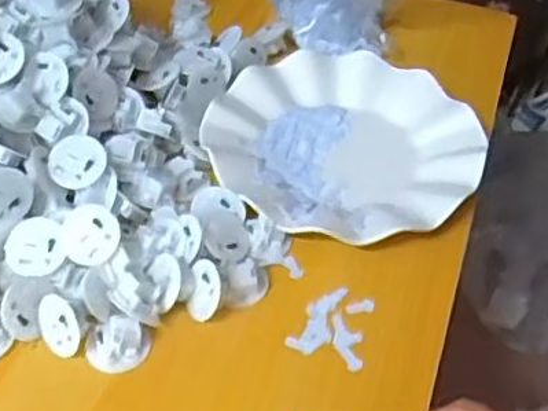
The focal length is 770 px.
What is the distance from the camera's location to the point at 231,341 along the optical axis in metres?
0.429

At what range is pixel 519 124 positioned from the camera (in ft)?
4.009

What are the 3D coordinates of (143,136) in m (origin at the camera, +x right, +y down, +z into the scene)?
(-0.082, -0.044, 0.499)

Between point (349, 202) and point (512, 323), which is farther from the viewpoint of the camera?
point (512, 323)

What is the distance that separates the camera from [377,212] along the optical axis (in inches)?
19.57

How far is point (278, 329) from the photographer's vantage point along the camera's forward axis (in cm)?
43.8

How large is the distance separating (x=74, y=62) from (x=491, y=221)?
734 millimetres

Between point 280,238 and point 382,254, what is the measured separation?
0.063m

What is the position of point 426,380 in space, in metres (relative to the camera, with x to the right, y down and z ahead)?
(0.084, 0.094, 0.424)

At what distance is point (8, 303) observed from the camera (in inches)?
16.62

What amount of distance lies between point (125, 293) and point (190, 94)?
176 millimetres

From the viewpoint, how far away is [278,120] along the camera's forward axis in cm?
54.9

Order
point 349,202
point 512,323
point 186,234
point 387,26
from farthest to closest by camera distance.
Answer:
point 512,323, point 387,26, point 349,202, point 186,234

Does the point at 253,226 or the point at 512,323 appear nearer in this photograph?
the point at 253,226

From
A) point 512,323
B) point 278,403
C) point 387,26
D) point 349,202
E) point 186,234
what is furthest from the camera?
point 512,323

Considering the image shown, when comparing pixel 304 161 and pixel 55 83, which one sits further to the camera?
pixel 304 161

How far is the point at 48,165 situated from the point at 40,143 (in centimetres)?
1.8

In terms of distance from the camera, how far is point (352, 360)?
0.427 metres

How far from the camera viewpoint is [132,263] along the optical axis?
0.442m

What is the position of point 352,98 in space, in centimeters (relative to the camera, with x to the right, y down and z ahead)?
(5.9, -8.1, 57.3)

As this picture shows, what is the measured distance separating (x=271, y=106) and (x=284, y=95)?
0.017 m

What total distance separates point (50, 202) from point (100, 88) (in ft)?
0.286

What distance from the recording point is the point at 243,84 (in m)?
0.555
